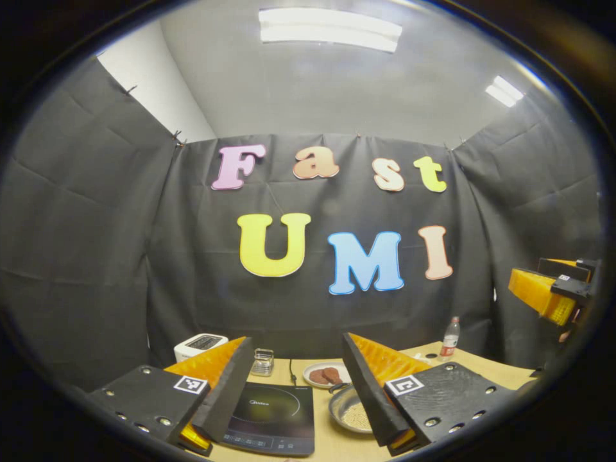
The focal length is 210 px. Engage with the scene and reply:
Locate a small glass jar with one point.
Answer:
(262, 362)

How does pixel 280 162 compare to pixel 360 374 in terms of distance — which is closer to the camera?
pixel 360 374

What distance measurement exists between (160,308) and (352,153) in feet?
4.76

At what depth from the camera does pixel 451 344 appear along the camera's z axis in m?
0.54

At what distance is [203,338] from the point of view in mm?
573

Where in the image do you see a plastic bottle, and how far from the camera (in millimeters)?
[450, 339], 563 millimeters

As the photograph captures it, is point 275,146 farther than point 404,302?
Yes

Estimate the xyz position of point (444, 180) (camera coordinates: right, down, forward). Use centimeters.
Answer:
(92.2, -38.6, 112.0)

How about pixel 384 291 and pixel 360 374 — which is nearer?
pixel 360 374

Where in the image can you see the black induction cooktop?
(272, 416)

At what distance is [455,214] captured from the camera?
1.02 m

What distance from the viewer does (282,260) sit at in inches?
35.34

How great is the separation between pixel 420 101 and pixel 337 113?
1145 millimetres

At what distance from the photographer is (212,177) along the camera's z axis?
104.2cm

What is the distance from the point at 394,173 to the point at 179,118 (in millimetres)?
2271

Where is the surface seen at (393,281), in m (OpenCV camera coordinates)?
(0.411, 0.270, 0.894)

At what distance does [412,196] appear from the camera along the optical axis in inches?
41.56

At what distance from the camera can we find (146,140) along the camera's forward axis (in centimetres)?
85.5

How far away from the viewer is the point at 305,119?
7.792 ft

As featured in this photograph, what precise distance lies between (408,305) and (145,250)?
135.8 centimetres

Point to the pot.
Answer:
(352,410)
